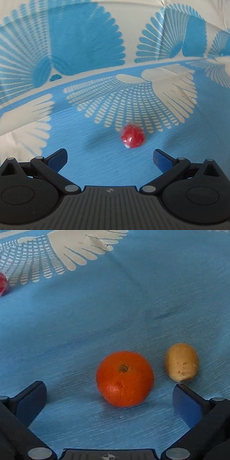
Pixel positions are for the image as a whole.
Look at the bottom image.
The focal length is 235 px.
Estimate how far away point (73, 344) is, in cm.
18.5
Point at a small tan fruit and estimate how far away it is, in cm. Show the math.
Pixel: (182, 362)
Edges: (164, 366), (198, 358)
Size in pixels = sqrt((198 - 164)^2 + (366 - 358)^2) = 35 px
Physical size ≈ 2.4 cm
Depth = focal length * physical size / size in pixels = 235 * 2.4 / 35 = 16.1 cm
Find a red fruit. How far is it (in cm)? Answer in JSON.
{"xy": [1, 285], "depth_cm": 23.1}
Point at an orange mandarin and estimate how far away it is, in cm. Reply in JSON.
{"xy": [125, 378], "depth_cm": 13.8}
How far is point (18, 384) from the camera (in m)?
0.164
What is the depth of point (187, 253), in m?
0.257
